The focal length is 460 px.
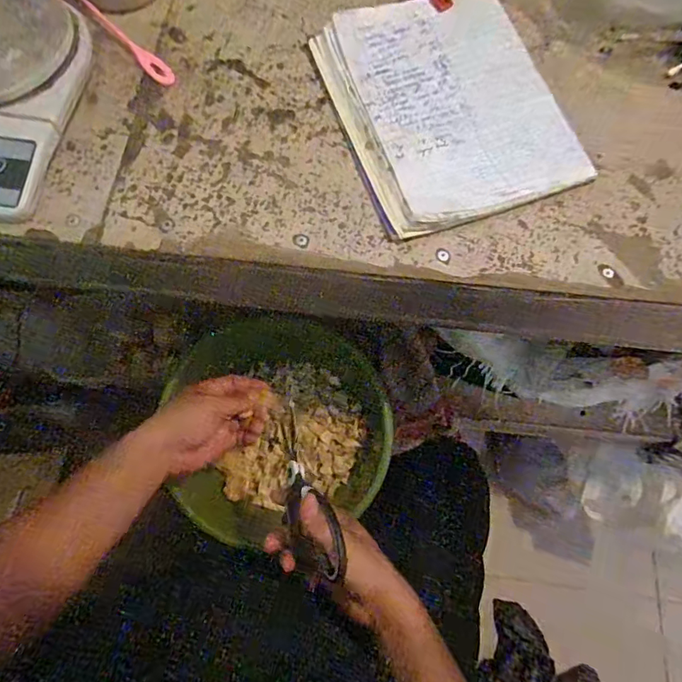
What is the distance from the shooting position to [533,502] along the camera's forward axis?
103.4 centimetres

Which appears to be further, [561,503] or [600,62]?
[561,503]

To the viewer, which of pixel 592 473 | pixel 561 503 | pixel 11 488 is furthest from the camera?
pixel 561 503

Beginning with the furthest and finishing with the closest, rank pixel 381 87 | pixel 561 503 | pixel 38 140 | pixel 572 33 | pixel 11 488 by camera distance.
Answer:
1. pixel 561 503
2. pixel 11 488
3. pixel 572 33
4. pixel 381 87
5. pixel 38 140

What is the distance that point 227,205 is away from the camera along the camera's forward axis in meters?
0.350

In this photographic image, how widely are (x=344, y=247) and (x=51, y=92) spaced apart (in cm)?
26.5

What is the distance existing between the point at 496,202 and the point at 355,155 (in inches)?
4.49

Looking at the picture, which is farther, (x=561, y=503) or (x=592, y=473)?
(x=561, y=503)

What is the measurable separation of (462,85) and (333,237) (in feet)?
0.557

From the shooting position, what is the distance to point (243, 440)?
495 mm

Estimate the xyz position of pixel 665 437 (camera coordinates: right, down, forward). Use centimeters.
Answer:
(49.5, 14.8, 75.1)

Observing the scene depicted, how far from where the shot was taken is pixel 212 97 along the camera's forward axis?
384mm

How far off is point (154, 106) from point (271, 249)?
170 millimetres

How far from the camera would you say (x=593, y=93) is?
1.304 ft

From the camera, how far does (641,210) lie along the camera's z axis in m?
0.364

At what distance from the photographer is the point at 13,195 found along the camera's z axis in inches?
12.77

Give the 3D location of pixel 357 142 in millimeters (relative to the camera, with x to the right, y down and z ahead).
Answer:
(11, -158, 372)

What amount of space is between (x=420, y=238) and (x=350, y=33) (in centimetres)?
19.3

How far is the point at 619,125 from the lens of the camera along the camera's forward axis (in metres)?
0.389

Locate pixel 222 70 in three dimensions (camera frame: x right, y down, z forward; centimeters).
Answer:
(-10.5, -23.4, 39.5)

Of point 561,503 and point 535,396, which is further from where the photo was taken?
point 561,503

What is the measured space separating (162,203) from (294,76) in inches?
6.38

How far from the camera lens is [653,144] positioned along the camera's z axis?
1.264ft
